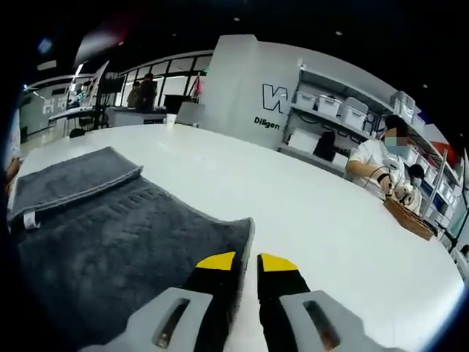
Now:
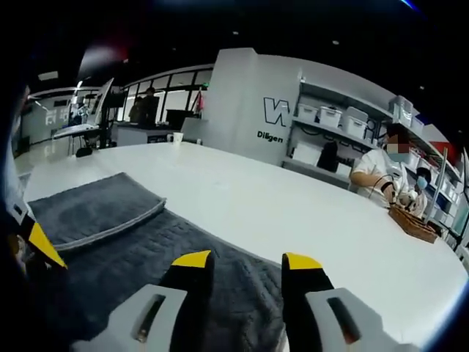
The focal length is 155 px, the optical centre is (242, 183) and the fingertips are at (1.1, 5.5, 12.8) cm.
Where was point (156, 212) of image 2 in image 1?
[130, 178]
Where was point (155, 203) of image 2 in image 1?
[131, 170]
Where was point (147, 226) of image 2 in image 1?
[119, 191]
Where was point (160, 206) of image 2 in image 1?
[135, 172]
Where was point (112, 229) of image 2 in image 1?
[85, 191]
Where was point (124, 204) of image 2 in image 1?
[104, 173]
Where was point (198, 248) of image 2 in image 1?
[163, 212]
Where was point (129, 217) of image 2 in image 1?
[104, 181]
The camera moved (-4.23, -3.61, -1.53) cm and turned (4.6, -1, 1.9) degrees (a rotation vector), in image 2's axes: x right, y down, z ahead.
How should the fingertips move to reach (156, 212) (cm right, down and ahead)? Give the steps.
In image 1: (130, 178)
Lens distortion: too large to triangulate
Estimated depth ≈ 24.4 cm
Right of the camera ≈ -15.3 cm
Down from the camera ≈ 5.2 cm
From the fingertips = (right, down, depth) - fingertips = (-15.3, 5.2, 24.4) - (1.1, 5.5, 12.8) = (-16.4, -0.3, 11.6) cm
Between the fingers? no
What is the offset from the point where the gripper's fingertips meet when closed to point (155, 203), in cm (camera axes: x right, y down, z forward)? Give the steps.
In image 1: (131, 170)
Lens distortion: too large to triangulate
Estimated depth ≈ 27.5 cm
Right of the camera ≈ -17.4 cm
Down from the camera ≈ 4.0 cm
From the fingertips = (right, down, depth) - fingertips = (-17.4, 4.0, 27.5) - (1.1, 5.5, 12.8) = (-18.5, -1.5, 14.7) cm
Between the fingers? no
